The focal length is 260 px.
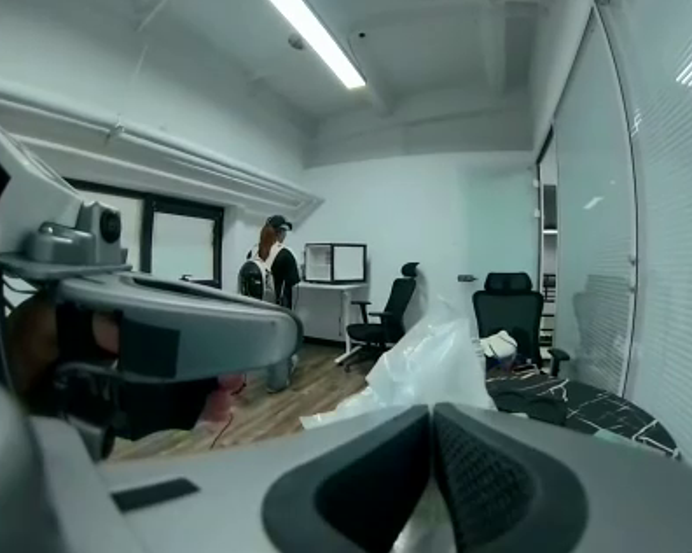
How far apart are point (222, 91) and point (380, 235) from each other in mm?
2477

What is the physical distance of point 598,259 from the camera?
0.827 m

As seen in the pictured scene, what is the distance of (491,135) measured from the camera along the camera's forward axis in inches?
98.27

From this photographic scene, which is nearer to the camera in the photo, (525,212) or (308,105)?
(525,212)

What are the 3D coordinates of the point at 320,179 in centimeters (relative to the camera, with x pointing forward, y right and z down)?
(373.2, -39.7, -136.7)

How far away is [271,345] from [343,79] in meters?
2.875

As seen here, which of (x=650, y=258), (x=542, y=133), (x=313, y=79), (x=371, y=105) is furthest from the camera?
(x=371, y=105)

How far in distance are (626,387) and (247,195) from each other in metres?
3.709

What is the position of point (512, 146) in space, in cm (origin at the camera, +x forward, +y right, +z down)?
(237.2, 179.2, -151.3)

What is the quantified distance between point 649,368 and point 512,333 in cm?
111.8

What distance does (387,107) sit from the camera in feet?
10.123

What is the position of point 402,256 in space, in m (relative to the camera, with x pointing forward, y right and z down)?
(3.053, 0.658, -0.239)

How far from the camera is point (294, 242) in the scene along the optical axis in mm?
3968

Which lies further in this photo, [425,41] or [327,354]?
[327,354]

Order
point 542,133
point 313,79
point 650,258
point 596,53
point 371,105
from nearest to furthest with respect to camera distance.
1. point 650,258
2. point 596,53
3. point 542,133
4. point 313,79
5. point 371,105

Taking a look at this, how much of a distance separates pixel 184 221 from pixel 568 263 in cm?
363.0

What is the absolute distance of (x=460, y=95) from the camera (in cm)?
270.0

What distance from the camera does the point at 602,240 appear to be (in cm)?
79.1

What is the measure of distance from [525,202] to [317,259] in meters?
2.528

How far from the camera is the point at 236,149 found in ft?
9.714

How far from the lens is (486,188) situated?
2.526m

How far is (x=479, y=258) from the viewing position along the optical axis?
101.35 inches

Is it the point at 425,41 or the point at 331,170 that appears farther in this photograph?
the point at 331,170
